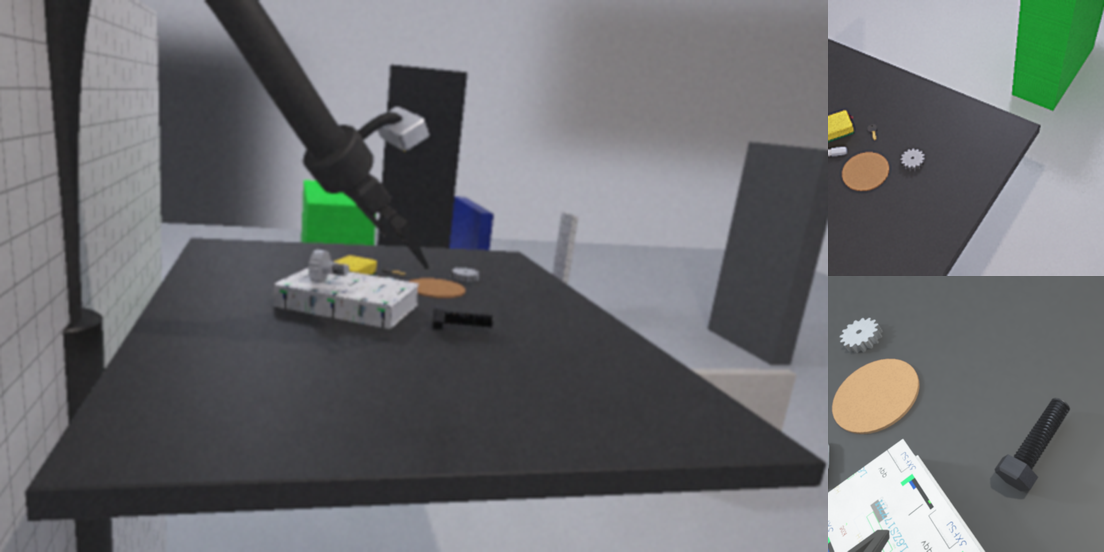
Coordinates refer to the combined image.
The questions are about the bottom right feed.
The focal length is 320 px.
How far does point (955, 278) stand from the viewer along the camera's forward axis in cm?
47.0

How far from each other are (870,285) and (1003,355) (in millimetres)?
274

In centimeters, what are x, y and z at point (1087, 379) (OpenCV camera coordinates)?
(12.2, -3.5, 31.6)

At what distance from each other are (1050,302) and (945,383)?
167 millimetres

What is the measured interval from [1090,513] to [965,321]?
0.27 meters

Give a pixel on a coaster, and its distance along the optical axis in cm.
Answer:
[875, 396], 37.6 cm

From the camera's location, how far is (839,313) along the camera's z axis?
494 mm

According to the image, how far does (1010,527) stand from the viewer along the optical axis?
0.850 feet

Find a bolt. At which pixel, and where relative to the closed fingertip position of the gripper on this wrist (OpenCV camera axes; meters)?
[1032, 448], offset (0.039, -0.025, 0.126)

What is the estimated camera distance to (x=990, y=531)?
262mm

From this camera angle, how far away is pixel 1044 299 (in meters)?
0.40

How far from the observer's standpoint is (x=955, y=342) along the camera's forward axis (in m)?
0.40

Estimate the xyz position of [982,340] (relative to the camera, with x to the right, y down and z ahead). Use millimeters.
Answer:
(21, -88, 386)

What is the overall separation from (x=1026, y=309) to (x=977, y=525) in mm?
264

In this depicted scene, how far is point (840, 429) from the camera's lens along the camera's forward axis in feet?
1.21

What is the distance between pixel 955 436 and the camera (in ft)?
1.05

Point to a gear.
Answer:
[860,335]
